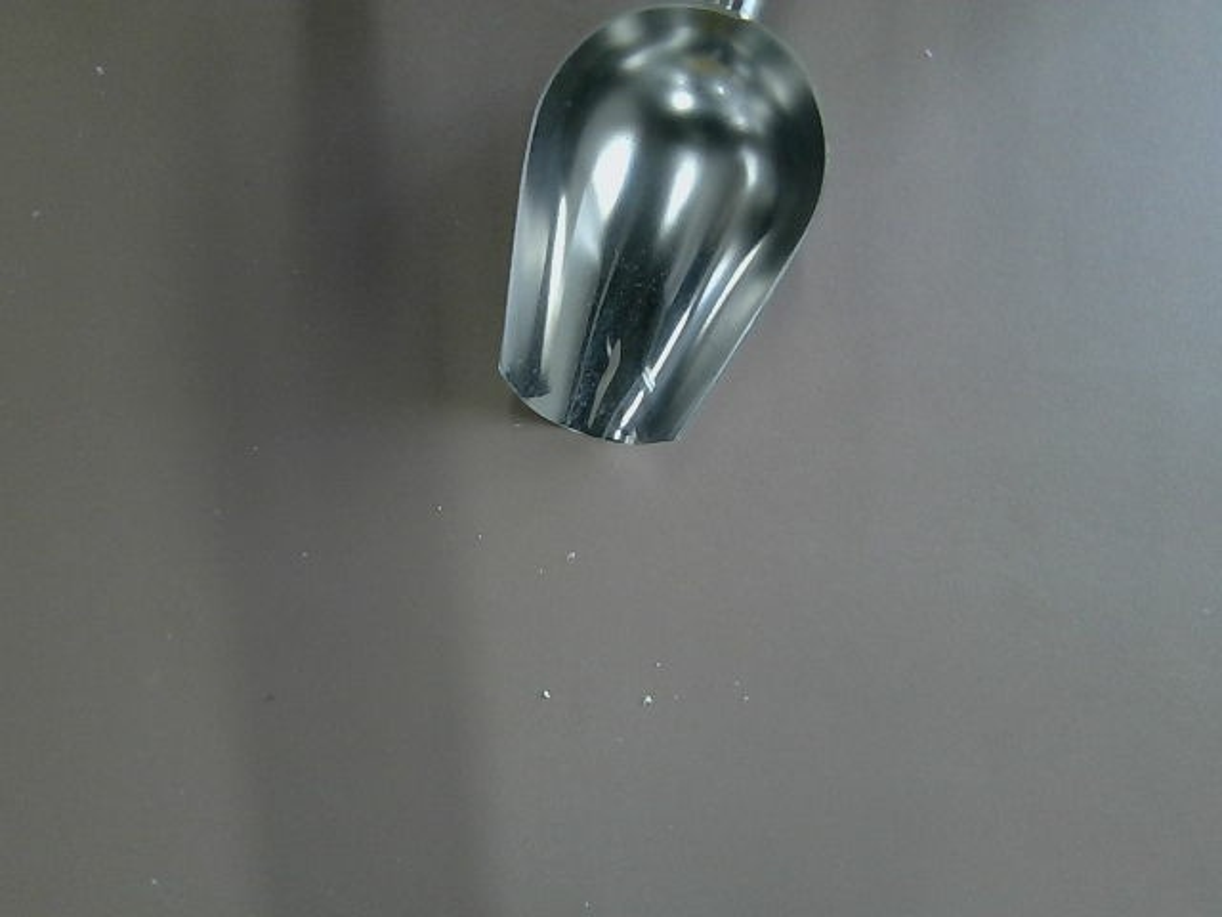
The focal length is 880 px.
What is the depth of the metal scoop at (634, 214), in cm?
28.9
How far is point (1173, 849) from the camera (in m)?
0.35
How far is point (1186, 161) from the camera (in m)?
0.33
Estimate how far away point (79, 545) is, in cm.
33.3
